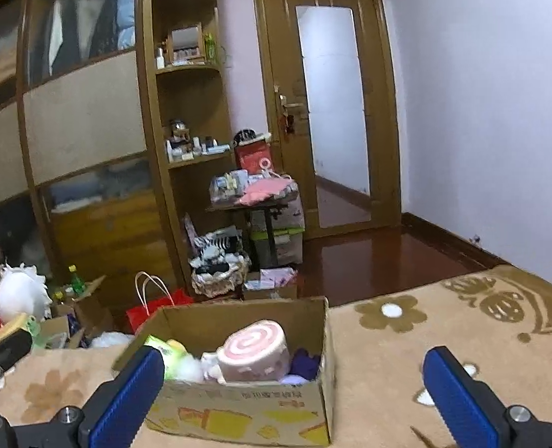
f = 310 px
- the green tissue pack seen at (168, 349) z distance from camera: 337 millimeters.
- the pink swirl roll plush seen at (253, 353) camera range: 287 millimeters.
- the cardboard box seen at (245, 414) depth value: 261 millimeters.
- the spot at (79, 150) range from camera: 1180 millimeters.
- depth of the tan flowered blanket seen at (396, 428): 262 millimeters.
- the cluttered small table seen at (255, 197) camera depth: 1216 millimeters.
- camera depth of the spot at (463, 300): 455 millimeters.
